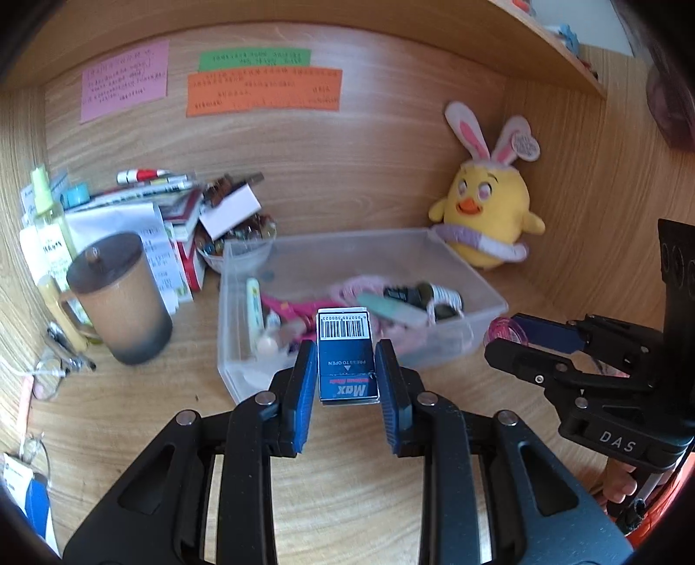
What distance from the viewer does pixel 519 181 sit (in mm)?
330

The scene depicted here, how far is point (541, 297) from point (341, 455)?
403mm

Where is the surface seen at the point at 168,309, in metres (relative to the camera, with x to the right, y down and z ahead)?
(-0.221, 0.035, 0.275)

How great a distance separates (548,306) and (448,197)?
255mm

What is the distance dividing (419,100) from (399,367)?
0.408m

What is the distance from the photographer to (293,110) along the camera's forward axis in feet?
0.988

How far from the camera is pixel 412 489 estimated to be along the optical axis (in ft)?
0.516

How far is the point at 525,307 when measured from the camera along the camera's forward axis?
1.141 feet

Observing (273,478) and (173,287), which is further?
(173,287)

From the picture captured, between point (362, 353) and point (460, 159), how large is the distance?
44.5 centimetres

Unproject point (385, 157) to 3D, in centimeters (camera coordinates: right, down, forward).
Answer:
(5.9, -19.6, 38.8)

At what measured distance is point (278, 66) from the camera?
253 millimetres

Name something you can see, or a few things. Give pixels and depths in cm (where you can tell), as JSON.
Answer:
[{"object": "clear plastic bin", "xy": [478, 283]}, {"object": "pink jar", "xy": [501, 330], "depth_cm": 14.8}, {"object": "brown lidded mug", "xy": [117, 300]}, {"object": "yellow chick plush", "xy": [486, 212], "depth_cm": 34.6}, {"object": "dark blue Max staple box", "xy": [345, 353], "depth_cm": 12.5}]

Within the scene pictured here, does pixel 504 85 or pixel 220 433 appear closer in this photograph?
pixel 220 433

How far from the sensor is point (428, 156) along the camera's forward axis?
0.408 m

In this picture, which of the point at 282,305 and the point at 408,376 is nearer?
the point at 408,376

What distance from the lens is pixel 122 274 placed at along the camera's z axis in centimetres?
16.2

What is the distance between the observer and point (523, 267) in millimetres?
417
